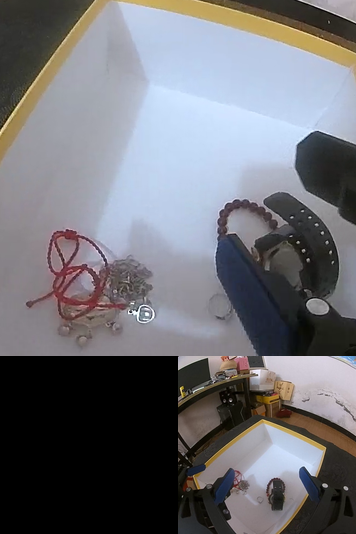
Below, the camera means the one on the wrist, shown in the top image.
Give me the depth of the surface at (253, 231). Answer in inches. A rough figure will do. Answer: 11 in.
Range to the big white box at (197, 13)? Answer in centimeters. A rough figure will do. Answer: 26 cm.
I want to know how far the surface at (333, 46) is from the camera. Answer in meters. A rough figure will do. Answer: 0.26 m.
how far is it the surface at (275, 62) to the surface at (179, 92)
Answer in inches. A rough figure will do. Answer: 4 in.
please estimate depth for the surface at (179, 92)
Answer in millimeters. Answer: 340 mm.
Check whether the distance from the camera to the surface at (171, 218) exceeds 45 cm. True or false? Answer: False.
